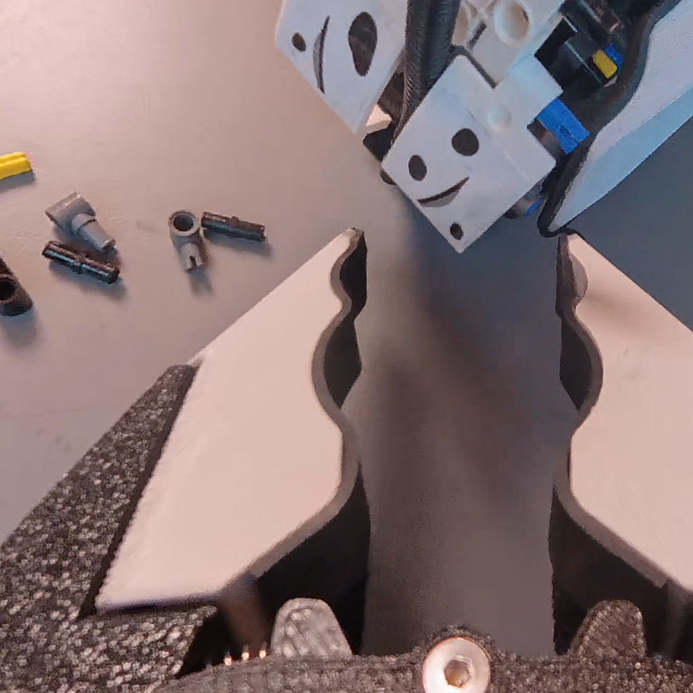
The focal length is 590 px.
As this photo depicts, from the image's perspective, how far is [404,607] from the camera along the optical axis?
0.153m

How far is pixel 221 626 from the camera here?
67 mm

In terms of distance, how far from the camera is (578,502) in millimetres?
70

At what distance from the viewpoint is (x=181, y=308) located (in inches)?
6.49

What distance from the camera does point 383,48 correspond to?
109mm

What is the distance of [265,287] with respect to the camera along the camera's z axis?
170mm

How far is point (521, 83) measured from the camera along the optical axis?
9.8cm

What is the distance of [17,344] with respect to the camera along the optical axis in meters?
0.157
